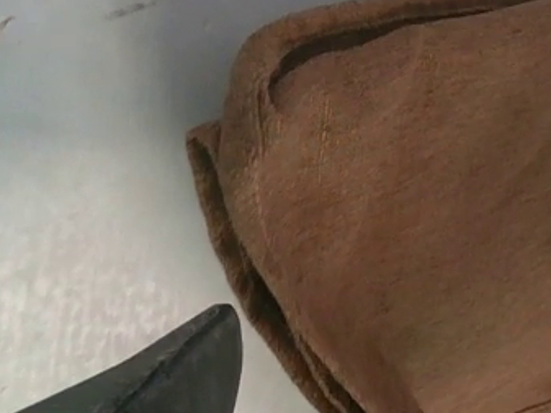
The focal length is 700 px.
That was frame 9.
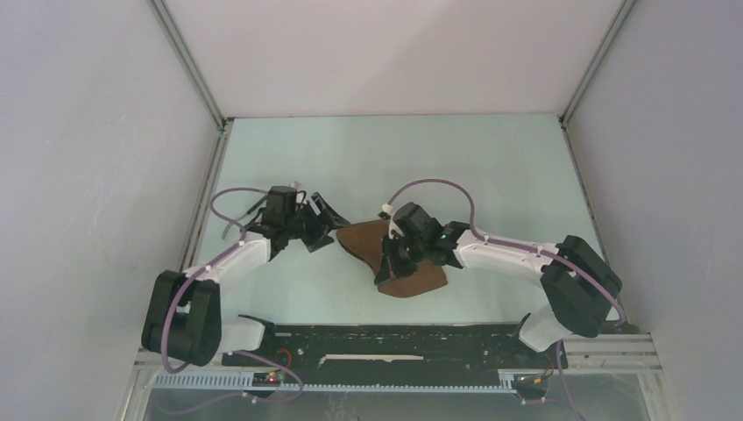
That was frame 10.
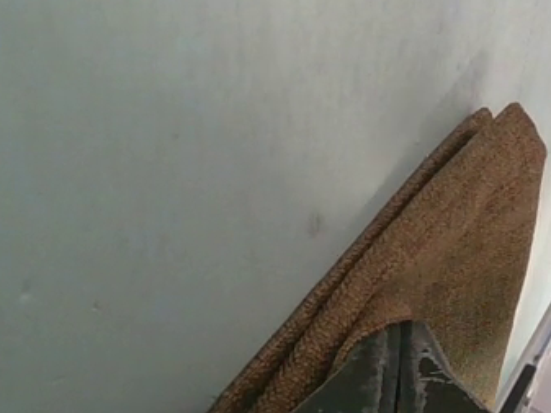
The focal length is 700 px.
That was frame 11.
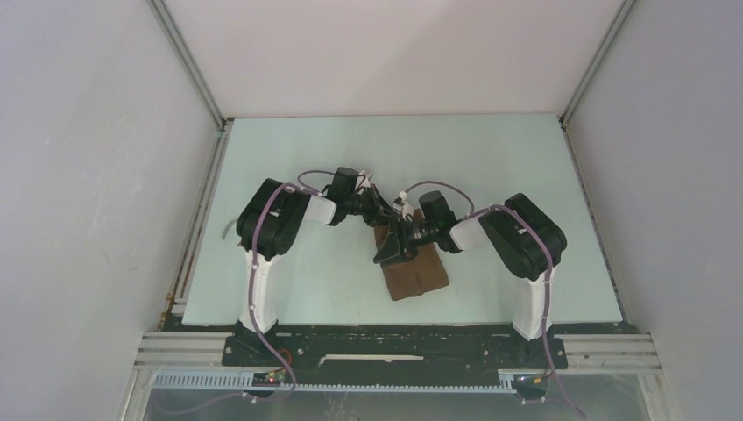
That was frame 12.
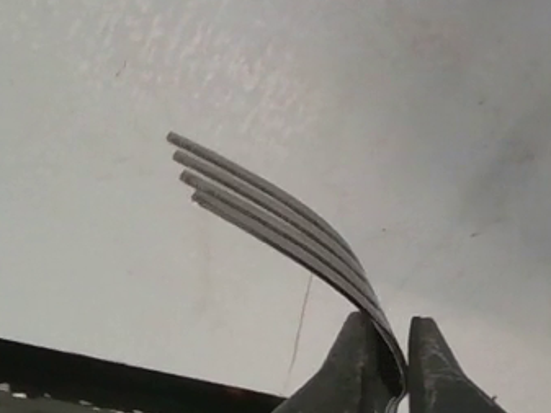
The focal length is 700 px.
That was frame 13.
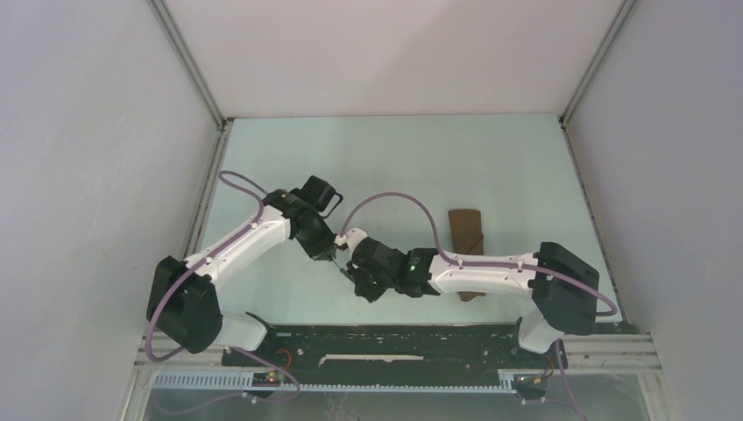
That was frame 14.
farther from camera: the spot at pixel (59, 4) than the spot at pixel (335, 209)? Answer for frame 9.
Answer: nope
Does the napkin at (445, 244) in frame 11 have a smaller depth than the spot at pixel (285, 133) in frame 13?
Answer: yep
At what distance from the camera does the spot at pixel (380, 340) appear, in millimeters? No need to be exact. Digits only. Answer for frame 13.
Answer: 122
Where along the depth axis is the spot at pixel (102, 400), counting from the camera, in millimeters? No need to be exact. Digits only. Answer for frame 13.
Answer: 296
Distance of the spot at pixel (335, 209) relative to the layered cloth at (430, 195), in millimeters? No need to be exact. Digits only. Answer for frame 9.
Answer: 49
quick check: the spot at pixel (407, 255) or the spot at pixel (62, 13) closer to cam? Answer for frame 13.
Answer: spot at pixel (62, 13)
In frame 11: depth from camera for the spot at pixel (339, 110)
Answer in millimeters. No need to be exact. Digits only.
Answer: 107
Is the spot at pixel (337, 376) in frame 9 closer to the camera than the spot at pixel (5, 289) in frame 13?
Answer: yep
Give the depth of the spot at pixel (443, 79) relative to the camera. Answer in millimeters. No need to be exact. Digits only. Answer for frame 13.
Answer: 211
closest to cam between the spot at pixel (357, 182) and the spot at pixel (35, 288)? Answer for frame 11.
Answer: spot at pixel (35, 288)
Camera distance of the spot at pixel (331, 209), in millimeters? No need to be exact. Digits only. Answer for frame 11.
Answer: 119
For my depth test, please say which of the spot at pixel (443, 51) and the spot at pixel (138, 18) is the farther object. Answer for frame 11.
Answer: spot at pixel (443, 51)
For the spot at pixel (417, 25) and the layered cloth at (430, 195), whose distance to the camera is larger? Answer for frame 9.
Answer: layered cloth at (430, 195)
